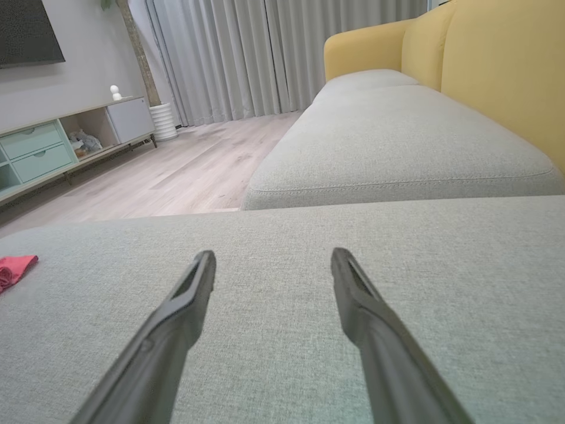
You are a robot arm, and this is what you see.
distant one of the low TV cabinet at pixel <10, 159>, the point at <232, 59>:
the point at <232, 59>
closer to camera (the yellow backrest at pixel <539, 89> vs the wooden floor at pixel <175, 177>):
the yellow backrest
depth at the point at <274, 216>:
0.354 metres
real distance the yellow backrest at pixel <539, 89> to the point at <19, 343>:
0.866 metres
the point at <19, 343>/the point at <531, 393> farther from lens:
the point at <19, 343>
